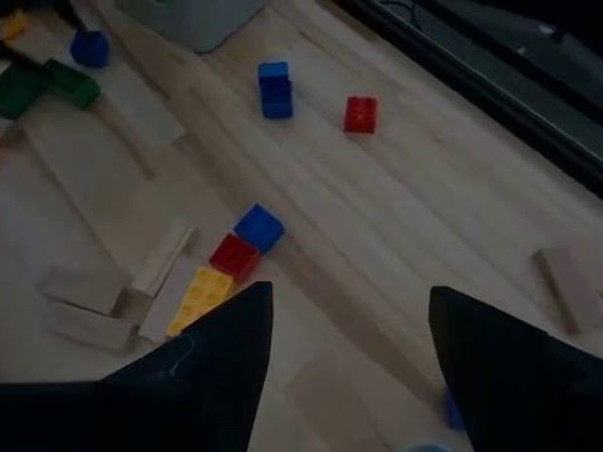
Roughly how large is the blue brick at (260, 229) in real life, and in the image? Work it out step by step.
Actual span ≈ 3.7 cm
Opposite edges: (244, 216), (275, 242)
Apparent span = √((275 - 244)² + (242 - 216)²) = 40 px
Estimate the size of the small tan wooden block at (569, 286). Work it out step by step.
Actual span ≈ 7.3 cm
Opposite edges: (552, 247), (588, 329)
Apparent span = √((588 - 552)² + (329 - 247)²) = 90 px
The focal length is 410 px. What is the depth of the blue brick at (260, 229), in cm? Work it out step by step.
Distance = focal length × actual span / apparent span = 410 × 3.7 / 40 = 37.9 cm
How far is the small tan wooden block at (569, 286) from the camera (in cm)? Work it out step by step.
Distance = focal length × actual span / apparent span = 410 × 7.3 / 90 = 33.3 cm
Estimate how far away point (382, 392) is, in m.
0.327
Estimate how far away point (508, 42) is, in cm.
163.8
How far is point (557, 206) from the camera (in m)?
0.391
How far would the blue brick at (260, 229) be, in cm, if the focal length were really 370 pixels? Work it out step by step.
Distance = focal length × actual span / apparent span = 370 × 3.7 / 40 = 34.2 cm
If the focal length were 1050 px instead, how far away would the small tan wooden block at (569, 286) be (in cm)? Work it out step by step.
Distance = focal length × actual span / apparent span = 1050 × 7.3 / 90 = 85.2 cm
